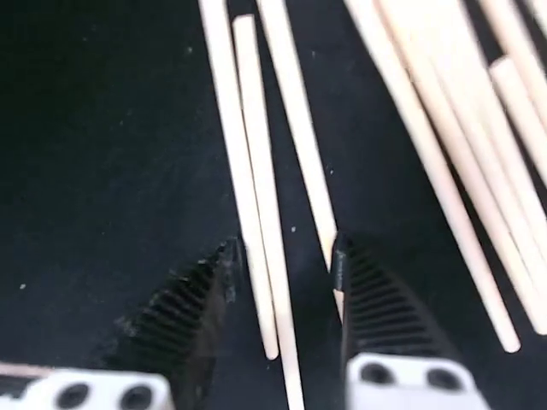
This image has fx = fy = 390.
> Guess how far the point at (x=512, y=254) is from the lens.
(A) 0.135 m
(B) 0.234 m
(A)
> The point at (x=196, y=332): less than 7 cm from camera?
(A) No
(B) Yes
(A)
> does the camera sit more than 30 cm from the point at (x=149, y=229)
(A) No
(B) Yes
(A)
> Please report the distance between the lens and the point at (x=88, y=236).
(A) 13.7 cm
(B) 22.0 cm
(A)
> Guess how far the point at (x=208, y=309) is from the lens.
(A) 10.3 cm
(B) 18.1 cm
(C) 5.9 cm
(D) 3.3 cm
(A)
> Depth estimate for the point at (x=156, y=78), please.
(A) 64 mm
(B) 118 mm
(B)
